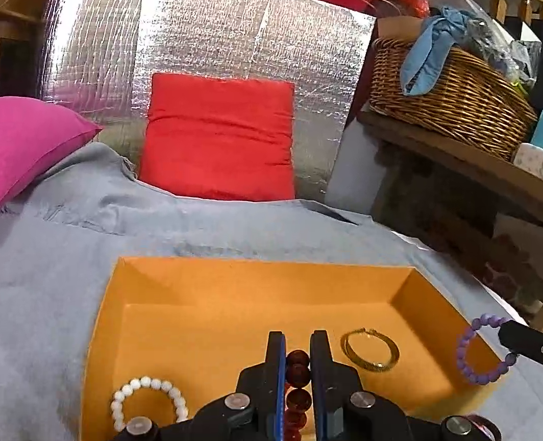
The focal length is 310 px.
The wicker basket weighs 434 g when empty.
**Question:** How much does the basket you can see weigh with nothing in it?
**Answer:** 434 g

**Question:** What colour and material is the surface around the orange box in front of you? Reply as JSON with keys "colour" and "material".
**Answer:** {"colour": "grey", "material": "fabric"}

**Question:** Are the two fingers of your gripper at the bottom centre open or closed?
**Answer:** They are slightly open, with a narrow gap between them.

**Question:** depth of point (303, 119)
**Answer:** 942 mm.

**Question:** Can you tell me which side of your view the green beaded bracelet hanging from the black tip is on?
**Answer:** Right side, but it's purple, not green.

